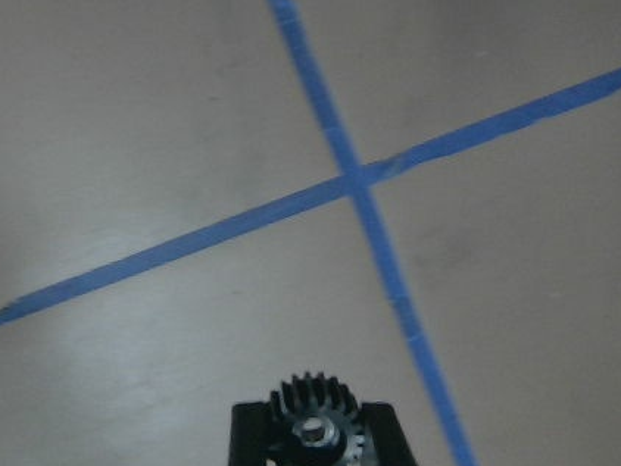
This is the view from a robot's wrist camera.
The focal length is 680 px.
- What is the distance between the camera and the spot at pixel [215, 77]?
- 29.7 centimetres
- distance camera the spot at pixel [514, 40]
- 29.7 centimetres
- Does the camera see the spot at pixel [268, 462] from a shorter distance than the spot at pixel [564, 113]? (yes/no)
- yes
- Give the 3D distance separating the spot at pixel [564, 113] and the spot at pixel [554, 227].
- 5.3 centimetres
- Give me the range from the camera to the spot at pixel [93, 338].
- 33.6 centimetres
